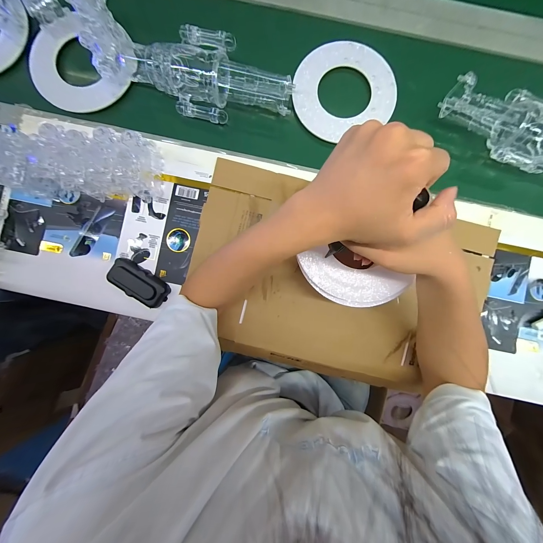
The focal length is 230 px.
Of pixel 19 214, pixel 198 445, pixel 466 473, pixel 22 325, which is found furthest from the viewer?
pixel 22 325

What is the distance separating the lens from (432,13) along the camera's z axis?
0.44 m

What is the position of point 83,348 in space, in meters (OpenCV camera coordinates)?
(-0.596, 0.245, 0.725)

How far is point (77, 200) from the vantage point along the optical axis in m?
0.43

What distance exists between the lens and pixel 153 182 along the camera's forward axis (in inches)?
15.95

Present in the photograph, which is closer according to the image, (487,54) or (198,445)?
(198,445)

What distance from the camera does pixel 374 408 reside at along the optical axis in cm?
73.6

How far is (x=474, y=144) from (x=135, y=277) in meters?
0.71

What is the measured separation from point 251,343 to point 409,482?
27.5 cm

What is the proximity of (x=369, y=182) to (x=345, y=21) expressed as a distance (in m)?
0.51

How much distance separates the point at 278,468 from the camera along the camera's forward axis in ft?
0.78

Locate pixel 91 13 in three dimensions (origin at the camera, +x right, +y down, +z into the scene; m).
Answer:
(-0.275, -0.394, 0.349)

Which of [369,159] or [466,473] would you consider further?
[466,473]

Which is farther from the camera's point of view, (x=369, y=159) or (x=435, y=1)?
(x=435, y=1)

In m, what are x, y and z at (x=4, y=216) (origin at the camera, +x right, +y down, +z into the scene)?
(-0.492, -0.102, 0.422)

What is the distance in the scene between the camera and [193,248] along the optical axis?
42.5 cm

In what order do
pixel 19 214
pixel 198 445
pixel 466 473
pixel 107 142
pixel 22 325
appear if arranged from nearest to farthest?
pixel 198 445
pixel 466 473
pixel 107 142
pixel 19 214
pixel 22 325

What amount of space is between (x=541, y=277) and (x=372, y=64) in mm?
510

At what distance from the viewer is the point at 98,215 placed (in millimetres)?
429

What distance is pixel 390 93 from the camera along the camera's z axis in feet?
1.43

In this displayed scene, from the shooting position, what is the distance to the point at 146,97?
44.5 cm

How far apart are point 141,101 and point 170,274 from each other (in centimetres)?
34.4

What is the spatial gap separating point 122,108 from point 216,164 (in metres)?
0.22
